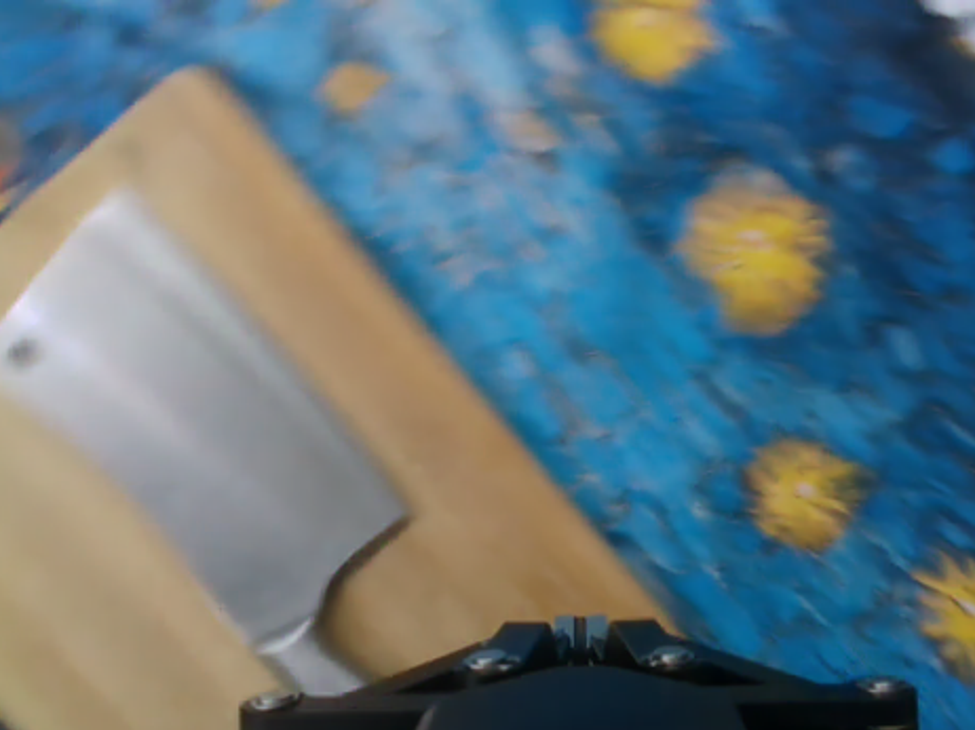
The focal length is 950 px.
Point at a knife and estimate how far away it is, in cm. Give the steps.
Pixel: (193, 456)
Edges: (44, 269), (339, 571)
Size in pixels = sqrt((339 - 44)**2 + (571 - 269)**2) = 422 px
True size ~ 16.8 cm
Depth = focal length * true size / size in pixels = 950 * 16.8 / 422 = 37.8 cm
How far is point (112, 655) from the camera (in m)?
0.40
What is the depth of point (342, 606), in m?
0.40
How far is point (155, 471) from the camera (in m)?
0.39
